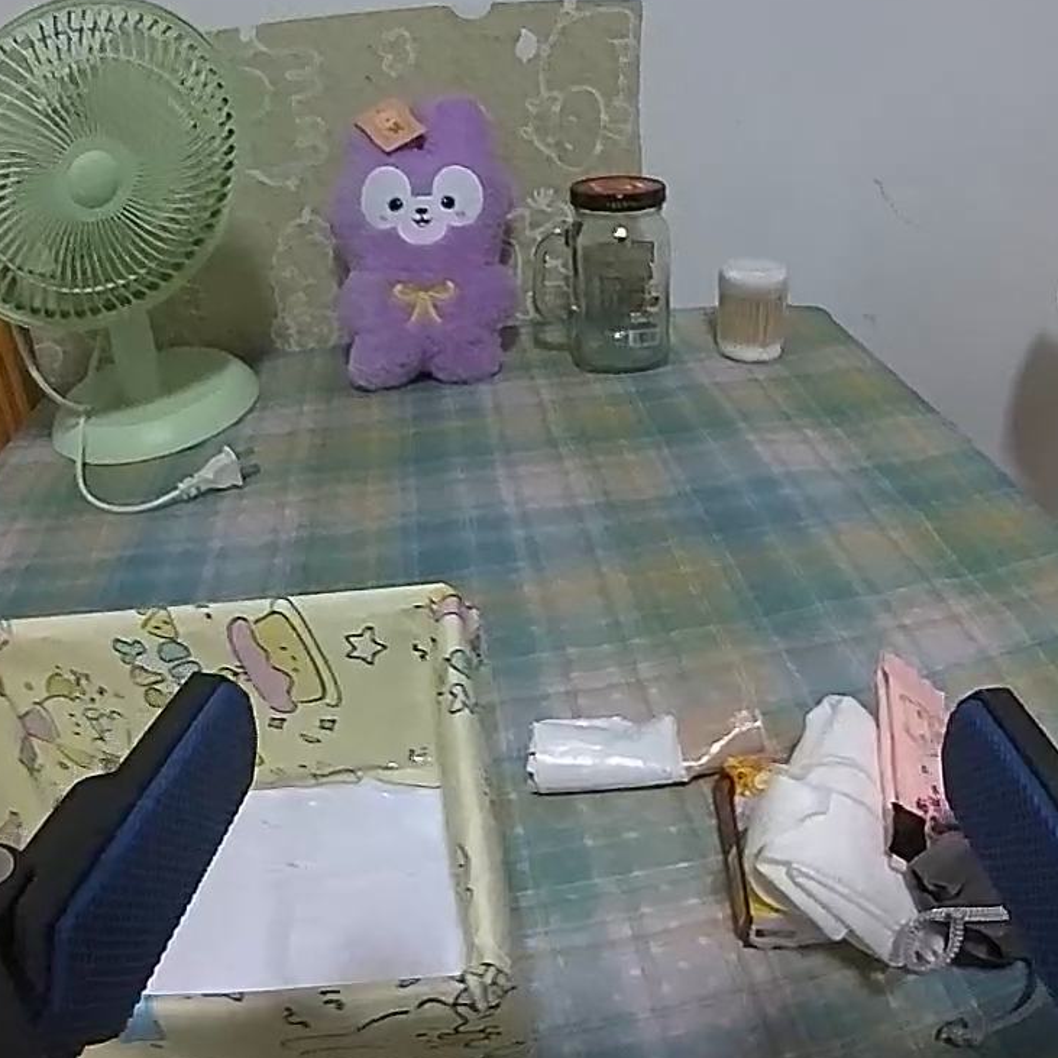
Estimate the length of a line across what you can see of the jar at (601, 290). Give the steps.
True size ~ 14.6 cm
Edge pixels: (599, 177), (603, 371)
Size in the image = sqrt((603 - 599)**2 + (371 - 177)**2) = 194 px
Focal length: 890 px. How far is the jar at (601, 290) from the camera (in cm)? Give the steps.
Distance from the camera = focal length * true size / size in the image = 890 * 14.6 / 194 = 67.0 cm
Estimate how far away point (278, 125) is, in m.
0.660
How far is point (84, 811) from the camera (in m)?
0.080
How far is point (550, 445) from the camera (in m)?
0.584
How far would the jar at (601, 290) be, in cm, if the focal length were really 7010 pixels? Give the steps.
Distance from the camera = focal length * true size / size in the image = 7010 * 14.6 / 194 = 527.6 cm
